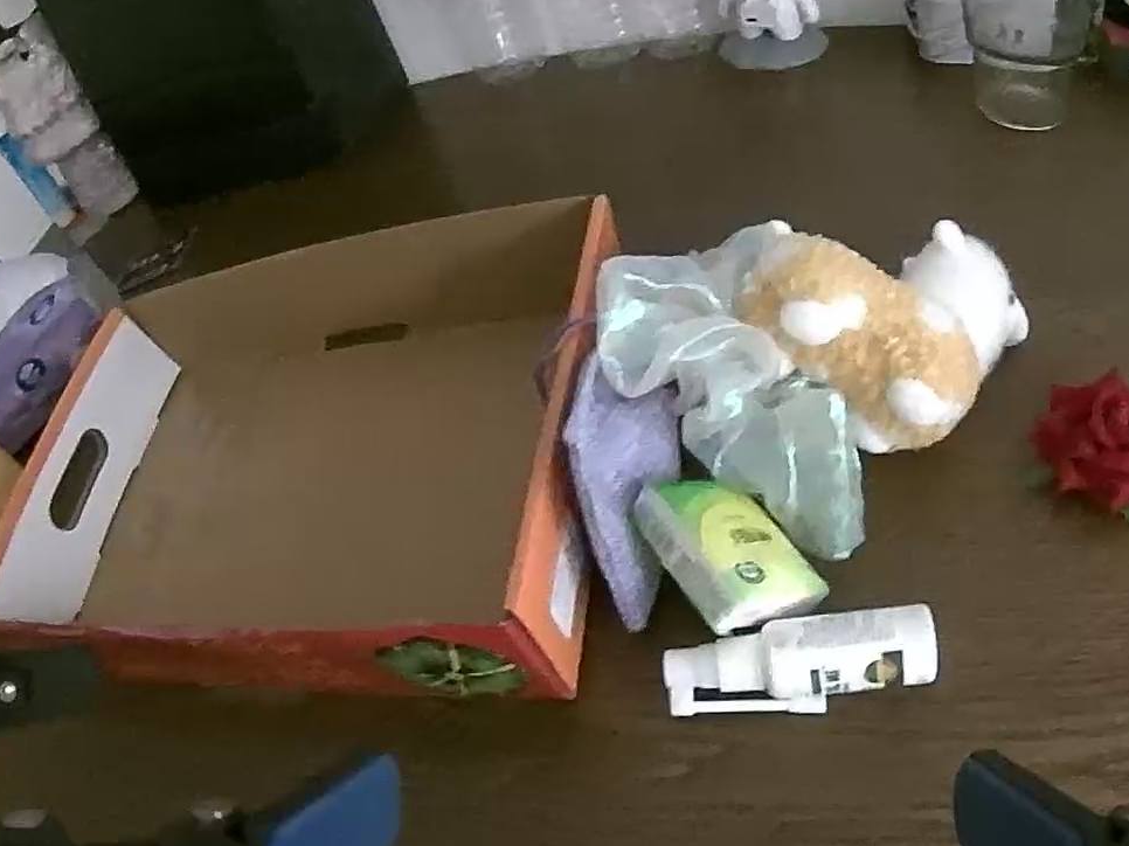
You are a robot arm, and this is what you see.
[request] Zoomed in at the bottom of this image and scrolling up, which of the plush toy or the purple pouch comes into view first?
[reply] The purple pouch.
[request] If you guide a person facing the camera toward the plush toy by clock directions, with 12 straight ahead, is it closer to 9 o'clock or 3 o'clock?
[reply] 9 o'clock.
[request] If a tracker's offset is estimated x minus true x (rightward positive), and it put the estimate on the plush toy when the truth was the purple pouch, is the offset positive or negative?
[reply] Positive.
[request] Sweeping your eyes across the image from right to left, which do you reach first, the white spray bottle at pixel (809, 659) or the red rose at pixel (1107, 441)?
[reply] The red rose.
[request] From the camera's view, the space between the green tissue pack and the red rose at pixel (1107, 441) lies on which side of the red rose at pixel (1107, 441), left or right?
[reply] Left.
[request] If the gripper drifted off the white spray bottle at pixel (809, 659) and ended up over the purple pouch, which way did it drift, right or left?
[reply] Left.
